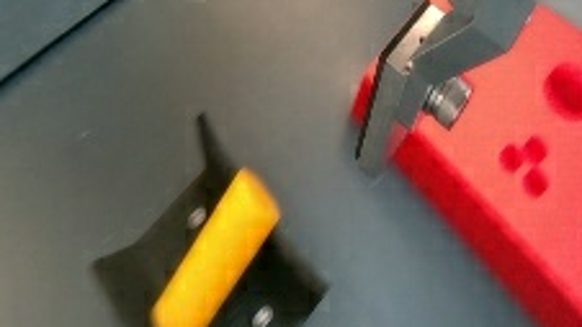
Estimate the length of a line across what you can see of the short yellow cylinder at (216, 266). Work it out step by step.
Physical span ~ 3.2 cm
Opposite edges: (192, 250), (235, 279)
Span in the image = sqrt((235 - 192)**2 + (279 - 250)**2) = 52 px
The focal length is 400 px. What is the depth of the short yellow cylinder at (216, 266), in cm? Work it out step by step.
Depth = focal length * physical span / span in the image = 400 * 3.2 / 52 = 24.6 cm
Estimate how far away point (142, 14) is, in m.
0.392
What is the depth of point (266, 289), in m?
0.301
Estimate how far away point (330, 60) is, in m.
0.381
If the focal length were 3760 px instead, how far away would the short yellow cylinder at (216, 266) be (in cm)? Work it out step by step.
Depth = focal length * physical span / span in the image = 3760 * 3.2 / 52 = 231.4 cm
